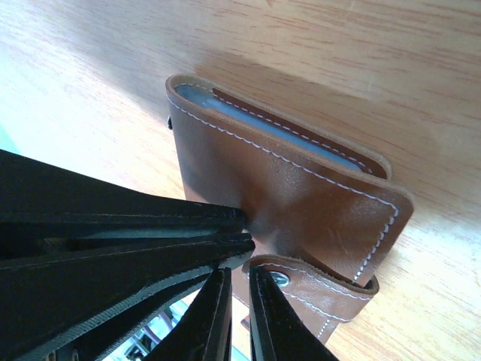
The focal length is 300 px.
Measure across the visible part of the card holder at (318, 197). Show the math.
Physical span ≈ 8.1 cm
Opposite edges: (189, 74), (373, 272)
Apparent span = √((373 − 189)² + (272 − 74)²) = 270 px
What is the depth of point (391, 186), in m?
0.064
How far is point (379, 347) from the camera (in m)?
0.123
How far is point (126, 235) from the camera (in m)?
0.083
